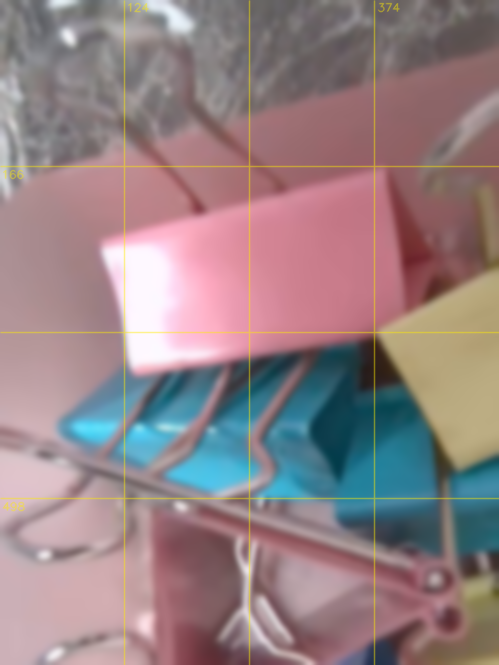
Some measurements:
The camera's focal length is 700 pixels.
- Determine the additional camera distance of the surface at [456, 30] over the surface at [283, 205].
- 33 millimeters.
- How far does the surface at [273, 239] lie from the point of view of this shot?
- 120 millimeters.
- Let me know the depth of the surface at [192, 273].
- 125 millimeters.
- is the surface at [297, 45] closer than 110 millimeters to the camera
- Nope.
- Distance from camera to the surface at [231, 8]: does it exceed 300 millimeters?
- Nope.
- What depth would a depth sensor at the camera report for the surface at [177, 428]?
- 126 millimeters.
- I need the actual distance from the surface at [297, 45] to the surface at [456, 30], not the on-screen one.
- 32 millimeters.
